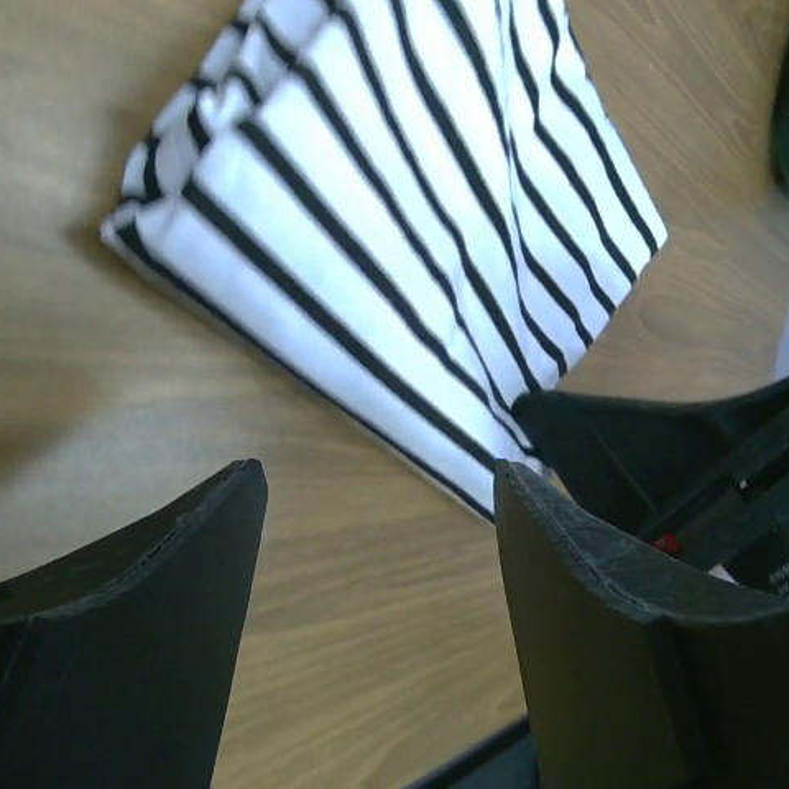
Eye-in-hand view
- distance, fingertips to the cloth at (393, 188): 97 millimetres
- side offset from the fingertips to the black strip at (127, 234): 58 millimetres to the left
- approach-axis distance from the fingertips to the black strip at (127, 234): 43 millimetres
